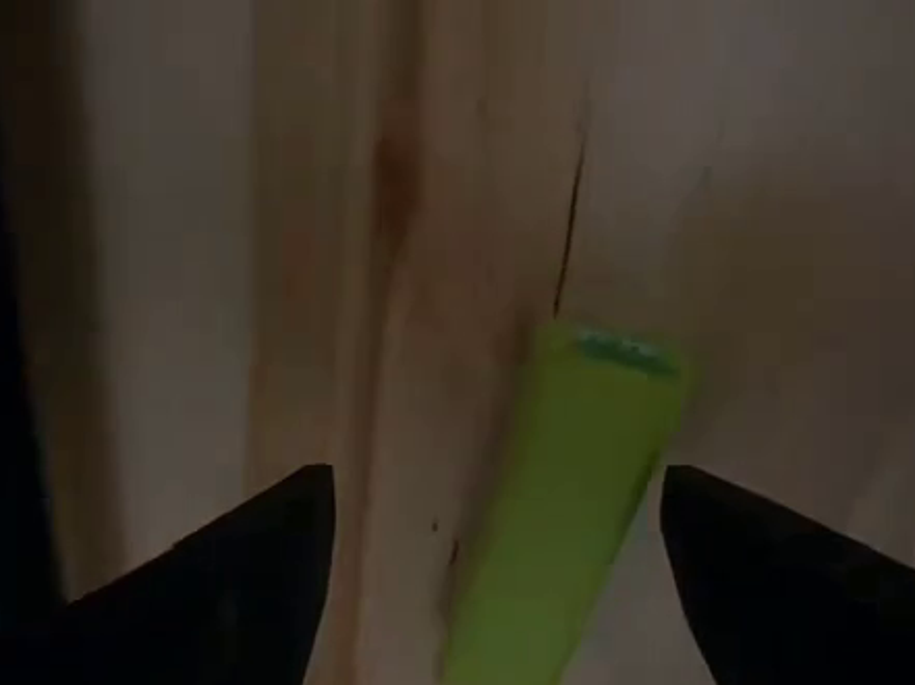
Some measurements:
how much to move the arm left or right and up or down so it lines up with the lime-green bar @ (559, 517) Right: 0.7 cm, then down: 0.2 cm
